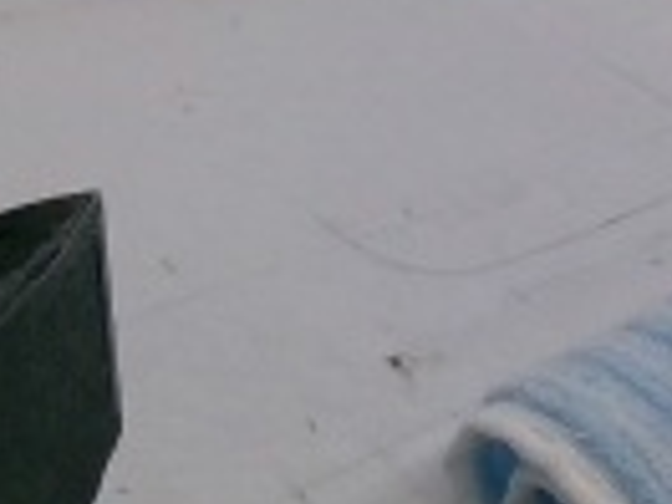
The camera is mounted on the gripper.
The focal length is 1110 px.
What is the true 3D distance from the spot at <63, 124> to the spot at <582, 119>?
15.6 cm.
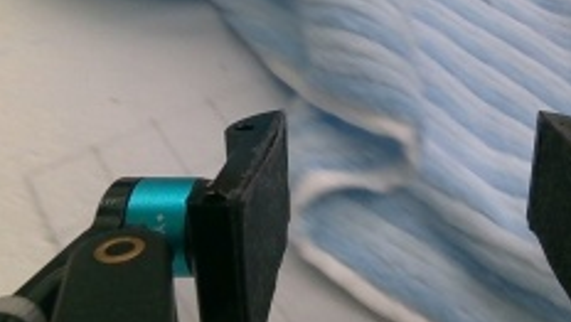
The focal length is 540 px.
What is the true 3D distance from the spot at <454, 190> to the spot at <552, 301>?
4.4 cm.
